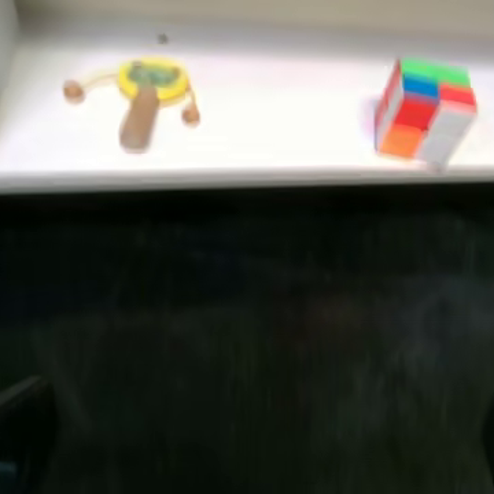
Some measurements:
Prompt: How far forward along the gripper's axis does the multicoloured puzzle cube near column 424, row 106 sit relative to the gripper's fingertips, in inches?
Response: Something like 8.4 inches.

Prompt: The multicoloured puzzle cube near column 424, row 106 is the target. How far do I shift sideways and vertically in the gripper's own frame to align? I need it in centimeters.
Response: Move the gripper 9.0 centimeters to the right and 2.2 centimeters up.

